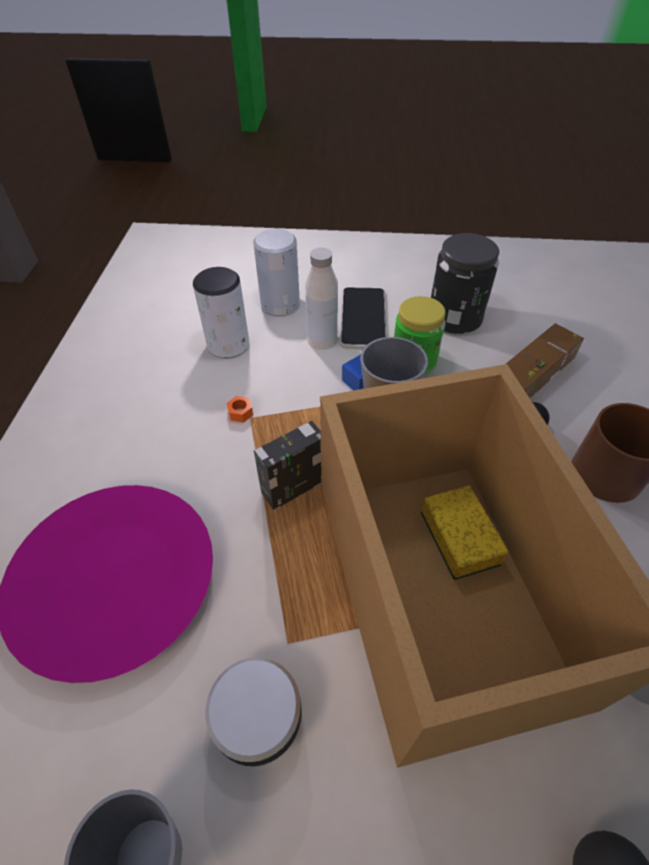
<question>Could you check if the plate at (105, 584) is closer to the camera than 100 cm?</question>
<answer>Yes</answer>
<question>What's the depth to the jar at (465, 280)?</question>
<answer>76.0 cm</answer>
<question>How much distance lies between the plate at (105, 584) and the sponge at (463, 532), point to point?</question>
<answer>39.4 cm</answer>
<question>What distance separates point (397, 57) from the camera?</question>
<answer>369.8 cm</answer>
